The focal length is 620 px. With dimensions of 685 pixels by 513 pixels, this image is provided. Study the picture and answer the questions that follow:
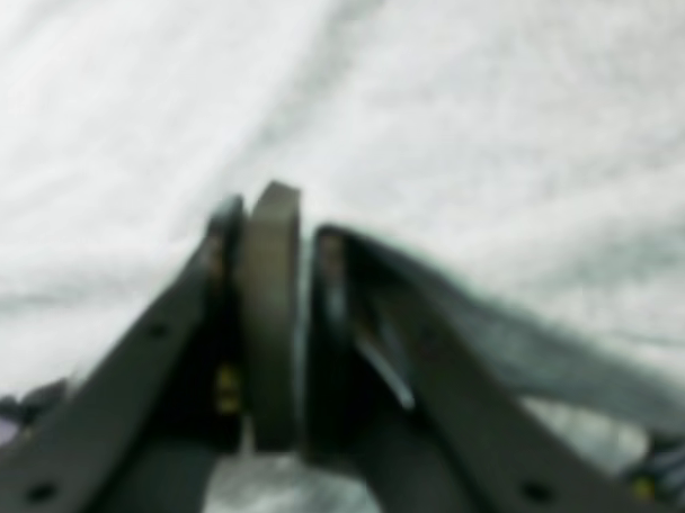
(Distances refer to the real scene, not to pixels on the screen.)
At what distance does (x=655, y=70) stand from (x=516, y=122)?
0.034 metres

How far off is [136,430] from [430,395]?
34 millimetres

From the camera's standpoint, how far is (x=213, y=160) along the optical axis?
0.223 meters

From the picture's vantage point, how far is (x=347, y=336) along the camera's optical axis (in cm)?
9.3

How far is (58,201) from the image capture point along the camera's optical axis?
0.843 feet

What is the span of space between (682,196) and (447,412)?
11.0 centimetres

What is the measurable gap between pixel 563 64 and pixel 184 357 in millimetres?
139

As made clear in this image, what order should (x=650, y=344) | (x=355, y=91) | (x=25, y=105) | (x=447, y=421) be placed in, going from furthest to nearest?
1. (x=25, y=105)
2. (x=355, y=91)
3. (x=650, y=344)
4. (x=447, y=421)

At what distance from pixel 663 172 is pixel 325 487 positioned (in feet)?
0.406

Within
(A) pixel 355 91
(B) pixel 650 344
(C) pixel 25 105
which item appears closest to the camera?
(B) pixel 650 344

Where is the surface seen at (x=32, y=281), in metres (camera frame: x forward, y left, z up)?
(0.237, 0.124, -0.010)

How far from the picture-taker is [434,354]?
0.082m

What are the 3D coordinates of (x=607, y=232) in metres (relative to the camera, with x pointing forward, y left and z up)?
(0.156, -0.064, 0.006)

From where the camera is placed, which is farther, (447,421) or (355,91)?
(355,91)

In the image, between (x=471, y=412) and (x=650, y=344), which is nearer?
(x=471, y=412)

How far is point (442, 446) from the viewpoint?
69 mm

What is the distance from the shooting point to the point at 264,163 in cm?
21.3

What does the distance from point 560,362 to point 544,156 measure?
0.190 ft

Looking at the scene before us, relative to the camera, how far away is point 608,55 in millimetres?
169

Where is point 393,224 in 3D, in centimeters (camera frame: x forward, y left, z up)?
(18.5, -1.5, 0.9)

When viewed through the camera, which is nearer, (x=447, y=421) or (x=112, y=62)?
(x=447, y=421)

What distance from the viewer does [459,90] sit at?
0.609ft

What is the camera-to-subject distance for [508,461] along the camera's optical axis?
0.210 feet
